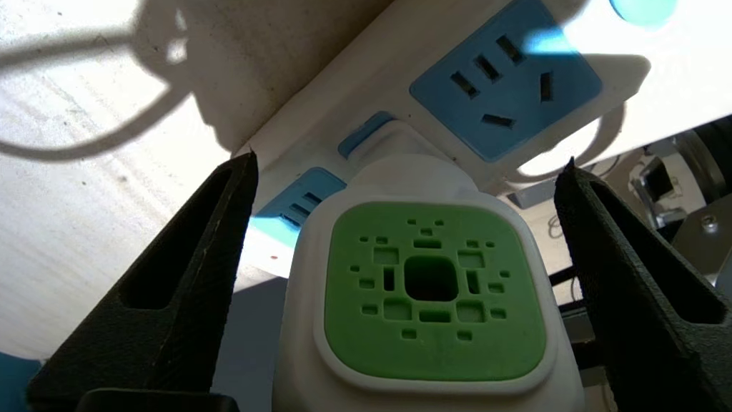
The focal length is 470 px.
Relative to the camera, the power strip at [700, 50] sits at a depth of 0.146 m.
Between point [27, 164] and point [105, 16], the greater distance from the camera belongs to point [27, 164].
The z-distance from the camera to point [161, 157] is 0.167 m.
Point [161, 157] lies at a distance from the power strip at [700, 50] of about 0.185 m.
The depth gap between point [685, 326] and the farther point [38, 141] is 0.077 m.
